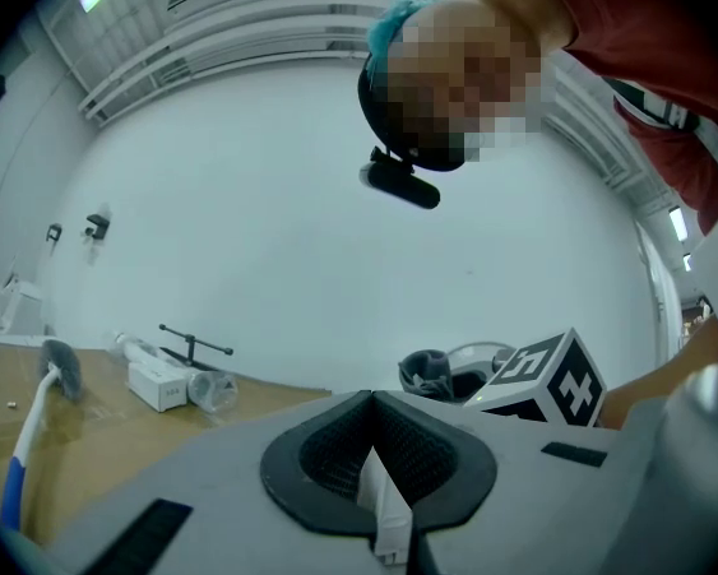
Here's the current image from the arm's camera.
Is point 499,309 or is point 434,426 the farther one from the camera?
point 499,309
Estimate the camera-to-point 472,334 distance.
20.1 inches
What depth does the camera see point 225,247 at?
20.7 inches
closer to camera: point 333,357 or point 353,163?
point 333,357
